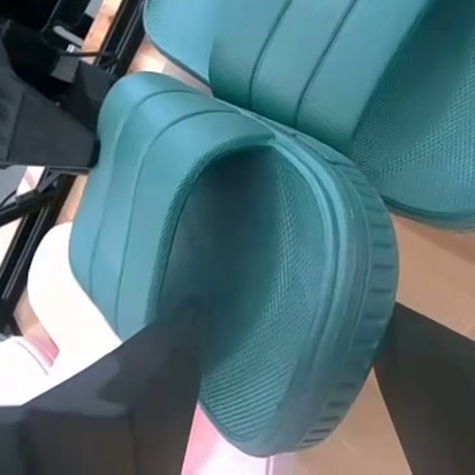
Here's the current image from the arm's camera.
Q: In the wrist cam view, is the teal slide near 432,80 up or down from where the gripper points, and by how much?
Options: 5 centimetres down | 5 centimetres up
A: 5 centimetres up
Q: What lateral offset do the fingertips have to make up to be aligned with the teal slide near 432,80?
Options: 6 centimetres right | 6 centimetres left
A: 6 centimetres right
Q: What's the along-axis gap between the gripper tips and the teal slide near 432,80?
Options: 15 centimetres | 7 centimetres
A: 7 centimetres
